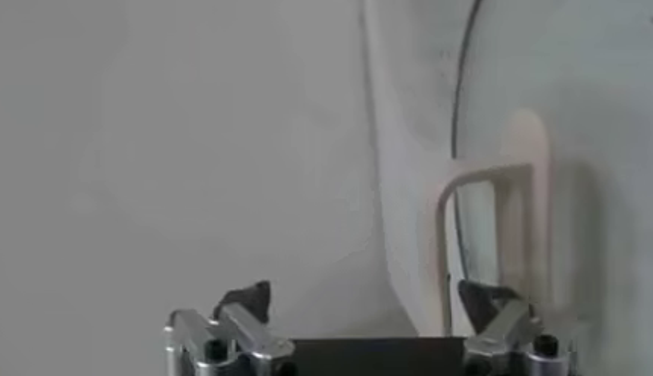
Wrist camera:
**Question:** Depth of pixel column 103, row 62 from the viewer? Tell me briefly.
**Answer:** 58.0 centimetres.

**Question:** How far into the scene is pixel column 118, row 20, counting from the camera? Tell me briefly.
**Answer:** Close to 56.9 centimetres.

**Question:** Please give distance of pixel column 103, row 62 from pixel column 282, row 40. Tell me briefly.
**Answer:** Straight line: 20.9 centimetres.

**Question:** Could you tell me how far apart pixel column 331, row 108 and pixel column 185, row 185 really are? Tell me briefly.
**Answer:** About 20.5 centimetres.

